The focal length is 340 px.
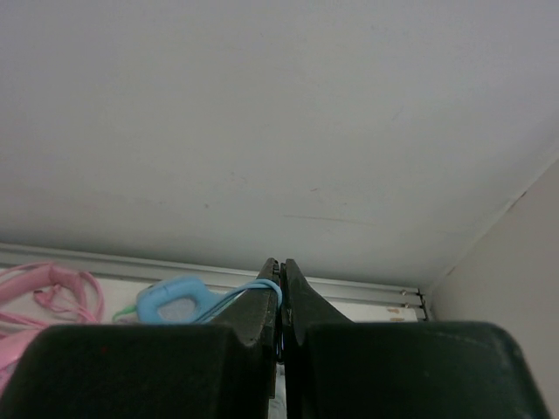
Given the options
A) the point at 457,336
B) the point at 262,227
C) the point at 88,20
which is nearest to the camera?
the point at 457,336

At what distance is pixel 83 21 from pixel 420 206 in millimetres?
531

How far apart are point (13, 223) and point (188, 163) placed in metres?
0.363

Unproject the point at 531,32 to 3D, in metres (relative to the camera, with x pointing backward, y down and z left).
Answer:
(-0.371, -0.196, -0.270)

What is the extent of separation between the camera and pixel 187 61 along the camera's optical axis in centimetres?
39.6

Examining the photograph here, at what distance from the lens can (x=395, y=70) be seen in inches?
15.87

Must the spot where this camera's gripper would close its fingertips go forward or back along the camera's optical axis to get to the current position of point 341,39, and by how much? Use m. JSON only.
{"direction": "forward", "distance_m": 0.229}

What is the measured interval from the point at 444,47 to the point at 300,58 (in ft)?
0.533

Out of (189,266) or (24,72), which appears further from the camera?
(189,266)

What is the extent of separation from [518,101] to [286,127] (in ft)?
0.974

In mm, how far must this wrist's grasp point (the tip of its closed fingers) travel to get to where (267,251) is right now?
524

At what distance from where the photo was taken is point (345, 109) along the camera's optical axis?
0.442 metres

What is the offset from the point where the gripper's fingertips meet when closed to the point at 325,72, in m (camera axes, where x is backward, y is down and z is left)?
(-0.257, -0.188, -0.051)

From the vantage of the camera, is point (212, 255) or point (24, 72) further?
point (212, 255)

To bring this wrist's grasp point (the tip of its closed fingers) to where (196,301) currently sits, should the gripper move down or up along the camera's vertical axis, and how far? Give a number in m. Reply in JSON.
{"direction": "down", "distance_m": 0.121}

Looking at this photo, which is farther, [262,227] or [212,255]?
[212,255]

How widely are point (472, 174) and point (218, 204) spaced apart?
0.404m

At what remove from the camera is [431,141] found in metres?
0.480

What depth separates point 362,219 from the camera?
0.602 m

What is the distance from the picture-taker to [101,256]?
0.643m

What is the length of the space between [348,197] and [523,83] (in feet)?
0.896

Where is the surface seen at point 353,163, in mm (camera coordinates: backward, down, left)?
(-509, -71, -103)

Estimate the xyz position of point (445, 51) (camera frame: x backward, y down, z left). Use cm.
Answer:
(-38.6, -18.3, -18.4)

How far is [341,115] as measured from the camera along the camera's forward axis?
44.9 cm

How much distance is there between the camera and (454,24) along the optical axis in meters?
0.365

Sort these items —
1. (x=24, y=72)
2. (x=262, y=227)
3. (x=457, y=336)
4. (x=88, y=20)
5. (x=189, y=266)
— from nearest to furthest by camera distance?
1. (x=457, y=336)
2. (x=88, y=20)
3. (x=24, y=72)
4. (x=262, y=227)
5. (x=189, y=266)

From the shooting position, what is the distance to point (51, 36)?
375 mm
